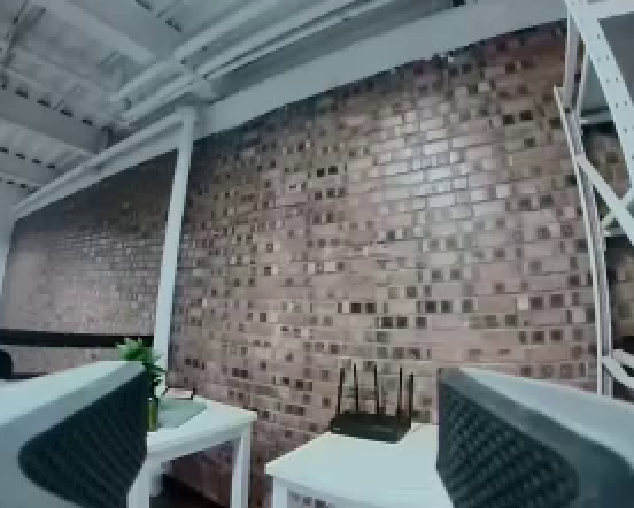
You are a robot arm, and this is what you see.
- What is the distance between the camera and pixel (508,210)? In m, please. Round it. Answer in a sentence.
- It's 1.2 m away.
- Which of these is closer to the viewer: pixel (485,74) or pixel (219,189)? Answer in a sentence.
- It looks like pixel (485,74) is nearer.
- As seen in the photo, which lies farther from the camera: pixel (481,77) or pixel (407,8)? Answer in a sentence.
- Pixel (407,8) is further away.
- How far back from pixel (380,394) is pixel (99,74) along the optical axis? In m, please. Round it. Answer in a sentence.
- Pixel (99,74) is 0.8 m farther back.
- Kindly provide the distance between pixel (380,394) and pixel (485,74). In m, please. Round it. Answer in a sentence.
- It's about 1.4 m.
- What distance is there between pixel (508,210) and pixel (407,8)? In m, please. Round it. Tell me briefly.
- Looks like 1.2 m.
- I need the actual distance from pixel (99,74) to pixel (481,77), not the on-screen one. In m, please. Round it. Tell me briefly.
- 2.7 m
